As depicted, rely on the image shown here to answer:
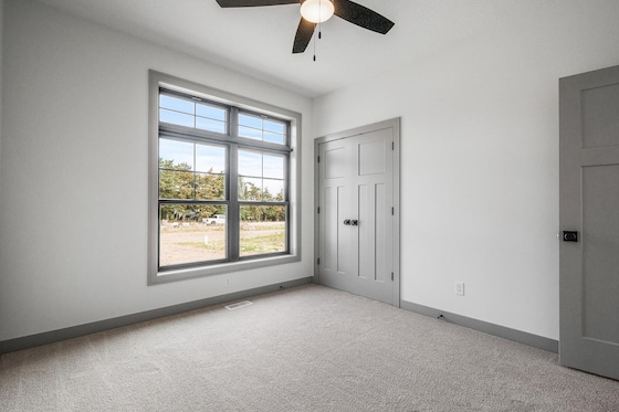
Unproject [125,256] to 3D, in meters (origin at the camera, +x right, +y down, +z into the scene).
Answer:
(-1.83, 0.51, 3.18)

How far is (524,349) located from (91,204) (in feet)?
13.3

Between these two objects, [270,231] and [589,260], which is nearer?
[589,260]

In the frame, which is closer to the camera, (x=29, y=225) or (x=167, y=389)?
(x=167, y=389)

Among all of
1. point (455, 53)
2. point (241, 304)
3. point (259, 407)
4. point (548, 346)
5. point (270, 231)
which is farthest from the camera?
point (270, 231)

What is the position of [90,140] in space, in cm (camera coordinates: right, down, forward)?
(-204, -61, 299)

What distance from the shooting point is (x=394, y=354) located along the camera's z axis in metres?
2.50

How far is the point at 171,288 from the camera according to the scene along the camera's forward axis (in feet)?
11.5

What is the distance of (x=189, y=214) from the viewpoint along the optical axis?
380cm

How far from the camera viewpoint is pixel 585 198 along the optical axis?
7.23 feet

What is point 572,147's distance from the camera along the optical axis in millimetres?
2247

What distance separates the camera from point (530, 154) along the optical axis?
106 inches

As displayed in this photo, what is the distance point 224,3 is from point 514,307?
11.3 ft

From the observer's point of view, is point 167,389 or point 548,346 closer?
point 167,389

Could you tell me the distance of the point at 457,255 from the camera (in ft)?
10.5

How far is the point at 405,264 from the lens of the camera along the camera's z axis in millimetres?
3651

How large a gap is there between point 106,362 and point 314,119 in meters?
3.90

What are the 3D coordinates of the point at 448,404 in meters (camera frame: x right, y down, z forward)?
(0.84, 1.20, 1.83)

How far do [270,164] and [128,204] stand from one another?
6.46 feet

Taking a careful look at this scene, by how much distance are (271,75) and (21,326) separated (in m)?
3.61

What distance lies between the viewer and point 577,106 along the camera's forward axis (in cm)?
224

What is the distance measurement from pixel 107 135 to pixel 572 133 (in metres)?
3.99

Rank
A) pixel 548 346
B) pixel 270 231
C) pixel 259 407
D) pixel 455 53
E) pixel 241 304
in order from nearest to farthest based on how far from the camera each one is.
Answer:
pixel 259 407, pixel 548 346, pixel 455 53, pixel 241 304, pixel 270 231
